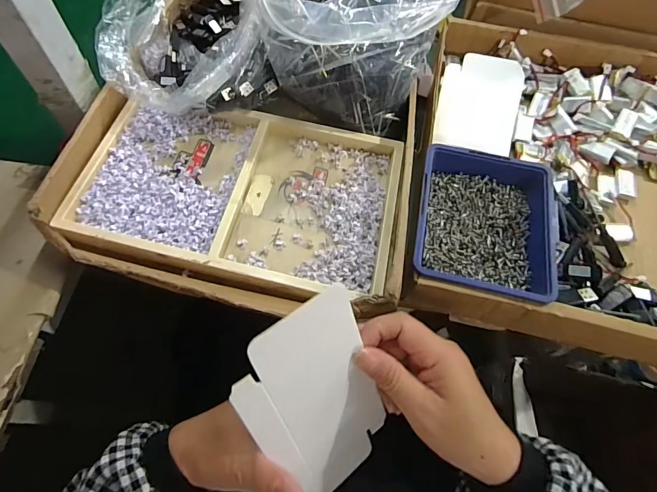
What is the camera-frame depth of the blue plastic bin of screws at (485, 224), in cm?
38.8
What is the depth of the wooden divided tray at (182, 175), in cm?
42.3
